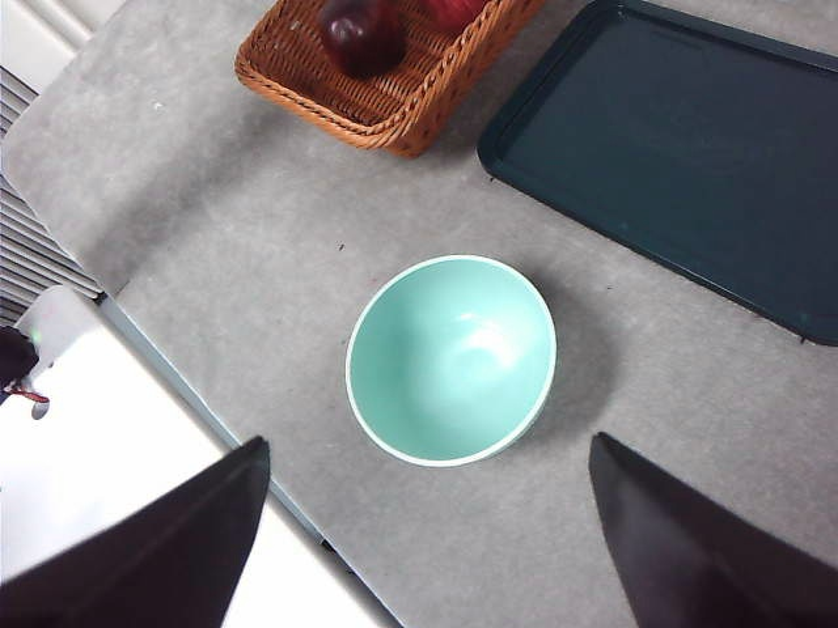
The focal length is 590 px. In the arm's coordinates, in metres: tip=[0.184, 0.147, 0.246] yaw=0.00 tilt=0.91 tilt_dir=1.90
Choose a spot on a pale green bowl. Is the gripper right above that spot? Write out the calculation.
Pale green bowl: pixel (452, 352)
Spot straight below the gripper: (591, 551)
Offset right in the picture: about -0.069 m
Offset up in the picture: about 0.114 m
Picture right, in the arm's axes = (cos(yaw), sin(yaw)) = (cos(0.00), sin(0.00)) = (1.000, 0.000)
Picture up, in the arm's axes = (-sin(yaw), cos(yaw)) = (0.000, 1.000)
Move = offset right * picture right + offset up * picture up = -0.069 * (1.000, 0.000) + 0.114 * (0.000, 1.000) = (-0.069, 0.114) m
New position = tip + move = (0.184, 0.147) + (-0.069, 0.114) = (0.115, 0.261) m
Length of the move = sqrt((-0.069)^2 + 0.114^2) = 0.133 m
Lined up (within 0.02 m)? 0.133 >= 0.02, so no
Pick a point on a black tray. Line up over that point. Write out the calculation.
Black tray: pixel (678, 131)
Spot straight below the gripper: (591, 551)
Offset right in the picture: about 0.084 m
Offset up in the picture: about 0.244 m
Picture right, in the arm's axes = (cos(yaw), sin(yaw)) = (cos(0.00), sin(0.00)) = (1.000, 0.000)
Picture up, in the arm's axes = (-sin(yaw), cos(yaw)) = (0.000, 1.000)
Move = offset right * picture right + offset up * picture up = 0.084 * (1.000, 0.000) + 0.244 * (0.000, 1.000) = (0.084, 0.244) m
New position = tip + move = (0.184, 0.147) + (0.084, 0.244) = (0.268, 0.391) m
Length of the move = sqrt(0.084^2 + 0.244^2) = 0.258 m
Lined up before the move (within 0.02 m)? 0.258 >= 0.02, so no
